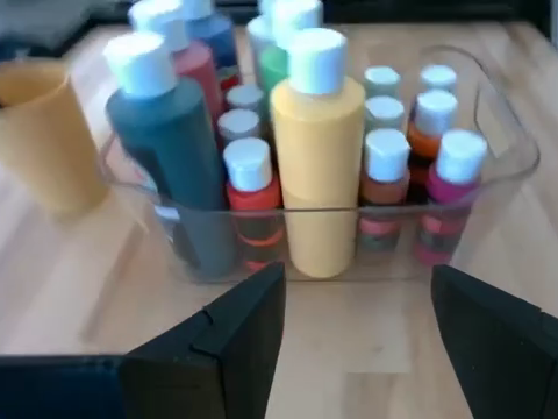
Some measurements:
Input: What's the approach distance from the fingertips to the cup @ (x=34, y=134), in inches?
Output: About 6.9 inches
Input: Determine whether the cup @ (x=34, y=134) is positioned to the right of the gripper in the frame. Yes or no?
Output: No
